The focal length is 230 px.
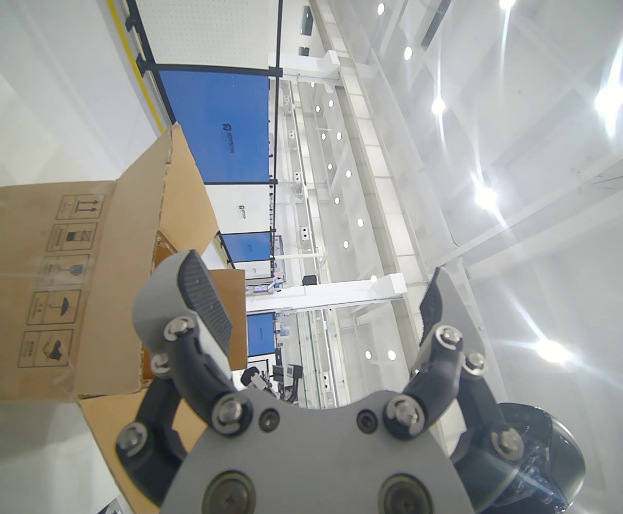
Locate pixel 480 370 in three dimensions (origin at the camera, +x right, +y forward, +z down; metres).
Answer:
(0.054, 0.075, 0.038)

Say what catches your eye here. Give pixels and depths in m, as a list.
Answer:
- box (73, 273): 0.217 m

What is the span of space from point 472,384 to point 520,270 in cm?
479.6

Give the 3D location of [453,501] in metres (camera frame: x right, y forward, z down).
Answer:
(0.029, 0.044, 0.052)

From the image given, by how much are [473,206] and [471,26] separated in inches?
129.77

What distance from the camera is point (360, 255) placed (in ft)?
22.65

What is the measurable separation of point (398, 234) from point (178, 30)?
16.913 ft

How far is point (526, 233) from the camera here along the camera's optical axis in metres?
3.51

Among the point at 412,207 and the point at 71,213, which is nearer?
the point at 71,213

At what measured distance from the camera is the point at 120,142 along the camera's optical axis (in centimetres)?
150.6

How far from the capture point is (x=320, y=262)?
8.09 meters

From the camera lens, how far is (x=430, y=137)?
501.4cm

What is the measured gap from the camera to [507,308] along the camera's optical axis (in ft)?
12.55

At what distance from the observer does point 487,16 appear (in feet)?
11.42

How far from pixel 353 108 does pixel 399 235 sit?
4085 mm

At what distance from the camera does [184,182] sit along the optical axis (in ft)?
1.22

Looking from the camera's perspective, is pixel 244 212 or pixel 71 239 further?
pixel 244 212

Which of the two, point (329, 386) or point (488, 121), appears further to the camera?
point (329, 386)
